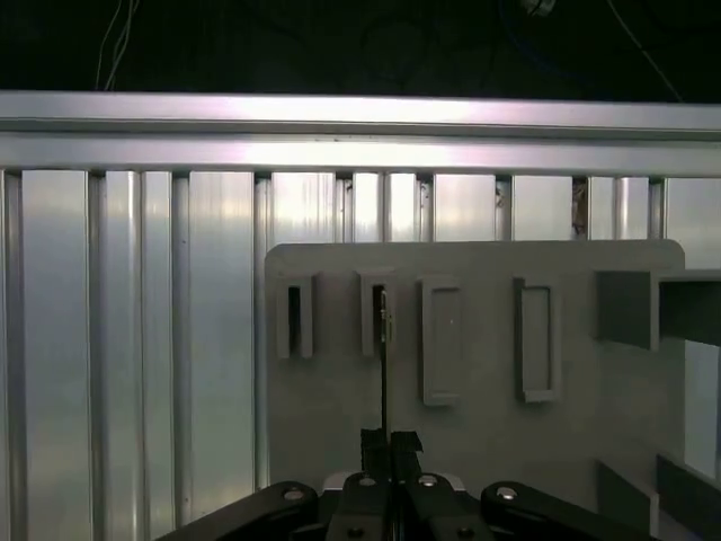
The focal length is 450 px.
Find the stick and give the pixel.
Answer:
(383,361)

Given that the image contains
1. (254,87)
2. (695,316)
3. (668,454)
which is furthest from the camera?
(254,87)

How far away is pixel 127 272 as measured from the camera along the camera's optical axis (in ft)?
0.712

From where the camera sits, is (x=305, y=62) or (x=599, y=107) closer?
(x=599, y=107)

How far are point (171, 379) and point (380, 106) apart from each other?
0.554 ft

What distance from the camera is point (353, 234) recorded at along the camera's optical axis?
22.1 centimetres

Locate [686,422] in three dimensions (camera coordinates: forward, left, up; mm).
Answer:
(227, -169, -75)

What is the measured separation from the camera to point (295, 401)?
21.4 centimetres

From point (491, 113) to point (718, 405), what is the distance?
0.191 meters

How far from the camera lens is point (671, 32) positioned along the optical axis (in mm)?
1068

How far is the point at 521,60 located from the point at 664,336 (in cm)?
102.2

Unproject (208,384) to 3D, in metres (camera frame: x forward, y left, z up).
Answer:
(0.219, 0.073, -0.053)

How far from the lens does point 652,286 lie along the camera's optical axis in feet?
0.585

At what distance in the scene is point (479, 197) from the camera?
0.730 feet

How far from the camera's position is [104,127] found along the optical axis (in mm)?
215

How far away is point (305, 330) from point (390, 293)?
4.0 cm

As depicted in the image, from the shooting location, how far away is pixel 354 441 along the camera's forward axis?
0.703 ft

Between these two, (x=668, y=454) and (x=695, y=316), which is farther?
(x=668, y=454)
